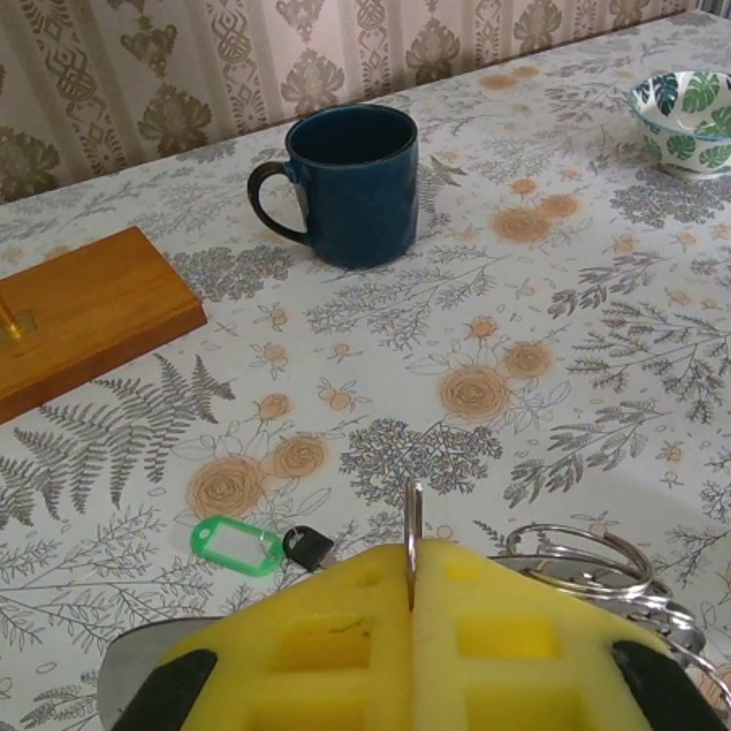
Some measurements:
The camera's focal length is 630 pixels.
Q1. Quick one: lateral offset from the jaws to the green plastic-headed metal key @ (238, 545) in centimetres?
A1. 8.1 centimeters to the left.

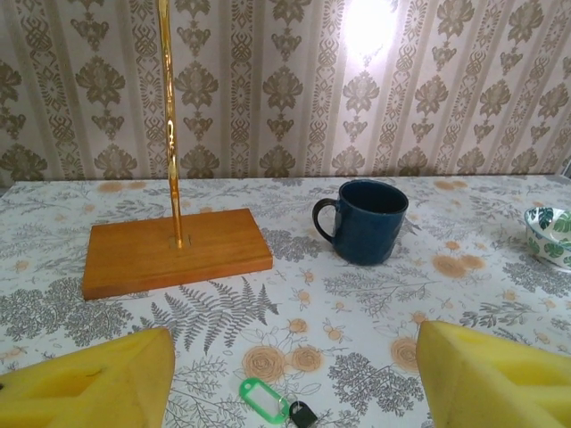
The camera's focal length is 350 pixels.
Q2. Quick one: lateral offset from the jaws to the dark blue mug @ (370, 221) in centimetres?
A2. 9.4 centimeters to the right.

